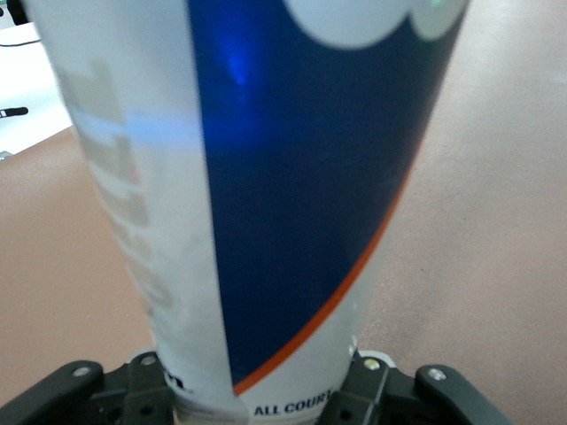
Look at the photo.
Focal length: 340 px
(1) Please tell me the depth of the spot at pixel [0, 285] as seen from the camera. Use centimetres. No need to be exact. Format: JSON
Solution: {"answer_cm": 22}
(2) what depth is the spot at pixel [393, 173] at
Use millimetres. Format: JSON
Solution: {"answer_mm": 66}
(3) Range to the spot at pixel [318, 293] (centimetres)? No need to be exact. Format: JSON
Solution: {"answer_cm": 7}
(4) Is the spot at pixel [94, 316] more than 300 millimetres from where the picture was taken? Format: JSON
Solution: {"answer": false}
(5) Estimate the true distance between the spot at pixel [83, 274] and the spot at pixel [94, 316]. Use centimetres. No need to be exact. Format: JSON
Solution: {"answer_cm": 4}
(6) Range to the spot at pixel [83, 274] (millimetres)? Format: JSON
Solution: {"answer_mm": 224}
